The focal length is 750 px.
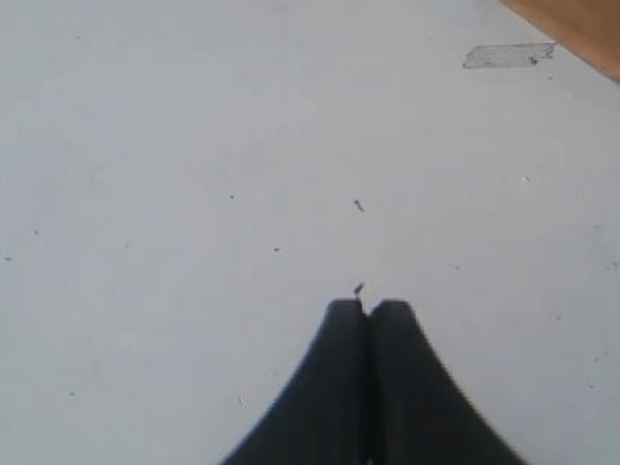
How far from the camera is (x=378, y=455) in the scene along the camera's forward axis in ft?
0.31

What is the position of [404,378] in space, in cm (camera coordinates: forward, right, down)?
(9.2, 1.1, 1.7)

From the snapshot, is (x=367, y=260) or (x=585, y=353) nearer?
(x=585, y=353)

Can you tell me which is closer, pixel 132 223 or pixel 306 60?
pixel 132 223

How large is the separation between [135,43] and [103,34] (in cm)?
2.2

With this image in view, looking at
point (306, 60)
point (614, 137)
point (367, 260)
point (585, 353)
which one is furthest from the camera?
point (306, 60)

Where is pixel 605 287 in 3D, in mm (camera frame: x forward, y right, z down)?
(279, 110, 21)

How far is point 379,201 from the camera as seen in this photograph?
0.32 metres

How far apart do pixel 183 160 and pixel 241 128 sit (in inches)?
1.29

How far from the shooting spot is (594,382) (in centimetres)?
25.3

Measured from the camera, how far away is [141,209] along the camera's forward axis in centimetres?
32.4

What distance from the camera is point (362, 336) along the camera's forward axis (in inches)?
4.05

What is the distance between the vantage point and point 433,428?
0.08 m

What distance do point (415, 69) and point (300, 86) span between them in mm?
61

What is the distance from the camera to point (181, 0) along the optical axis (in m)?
0.45

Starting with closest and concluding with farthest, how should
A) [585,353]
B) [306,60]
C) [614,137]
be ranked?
[585,353] < [614,137] < [306,60]

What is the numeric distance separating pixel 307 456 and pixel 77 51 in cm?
37.7

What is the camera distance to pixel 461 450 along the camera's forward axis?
78 millimetres

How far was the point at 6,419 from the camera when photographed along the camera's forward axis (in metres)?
0.26

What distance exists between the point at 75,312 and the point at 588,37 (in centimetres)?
27.7

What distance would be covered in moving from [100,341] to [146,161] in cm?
9.7

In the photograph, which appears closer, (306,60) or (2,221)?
(2,221)

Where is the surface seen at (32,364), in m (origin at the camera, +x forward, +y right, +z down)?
(0.273, -0.094, 0.044)
